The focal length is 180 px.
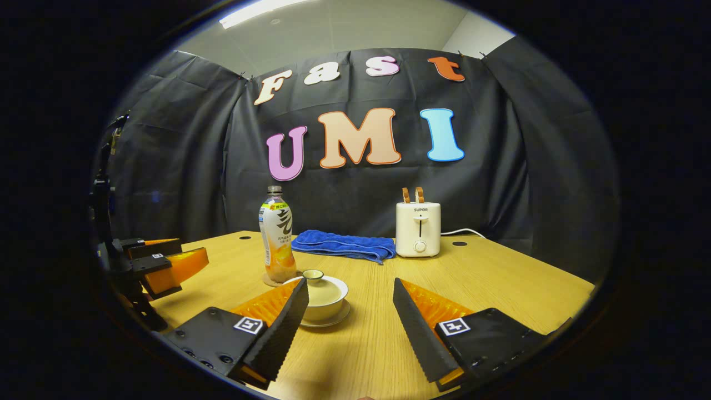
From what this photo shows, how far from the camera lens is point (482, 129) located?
0.611 meters

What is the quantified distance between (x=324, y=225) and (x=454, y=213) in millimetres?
617

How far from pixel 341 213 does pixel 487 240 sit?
0.666 meters

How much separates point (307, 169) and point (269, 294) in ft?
2.799

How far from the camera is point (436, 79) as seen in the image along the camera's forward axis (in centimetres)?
71.7

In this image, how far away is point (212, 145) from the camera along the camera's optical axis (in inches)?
34.36

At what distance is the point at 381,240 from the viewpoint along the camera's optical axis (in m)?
0.583

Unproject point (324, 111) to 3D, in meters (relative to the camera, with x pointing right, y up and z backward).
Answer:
(-0.178, 0.593, -0.854)

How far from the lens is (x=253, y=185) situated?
93.9cm

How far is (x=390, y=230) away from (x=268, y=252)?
599 mm

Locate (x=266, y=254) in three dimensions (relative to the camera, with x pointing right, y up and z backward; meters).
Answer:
(-0.171, -0.107, -0.296)

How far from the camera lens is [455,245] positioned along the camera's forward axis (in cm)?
53.5

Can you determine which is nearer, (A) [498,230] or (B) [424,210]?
(B) [424,210]

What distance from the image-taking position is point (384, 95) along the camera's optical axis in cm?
79.6

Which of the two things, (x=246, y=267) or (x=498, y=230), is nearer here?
(x=246, y=267)

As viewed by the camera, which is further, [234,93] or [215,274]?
[234,93]

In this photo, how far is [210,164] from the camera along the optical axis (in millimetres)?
877

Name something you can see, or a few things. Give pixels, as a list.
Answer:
- upright water bottle (276, 236)
